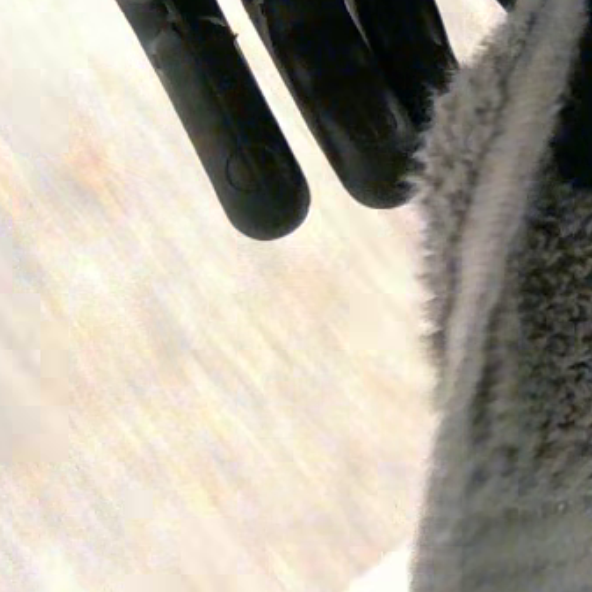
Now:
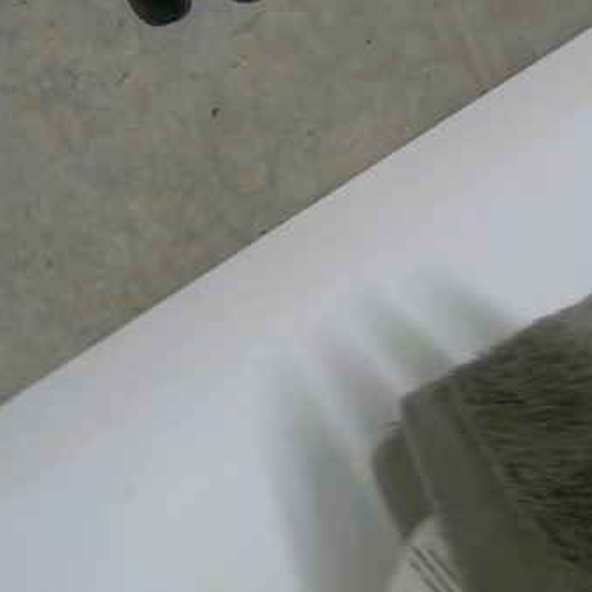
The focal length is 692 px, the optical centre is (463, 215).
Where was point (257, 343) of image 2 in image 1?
out of view
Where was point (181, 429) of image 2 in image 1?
out of view
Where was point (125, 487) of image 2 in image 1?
out of view
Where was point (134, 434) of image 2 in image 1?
out of view
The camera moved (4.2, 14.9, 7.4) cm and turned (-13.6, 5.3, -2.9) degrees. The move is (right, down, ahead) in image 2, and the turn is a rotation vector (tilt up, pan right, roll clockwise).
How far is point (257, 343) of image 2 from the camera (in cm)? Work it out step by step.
Same point in image 1: out of view, so can't triangulate
Depth: about 38.5 cm
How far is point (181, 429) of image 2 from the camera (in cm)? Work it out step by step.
Same point in image 1: out of view, so can't triangulate
Depth: about 34.1 cm
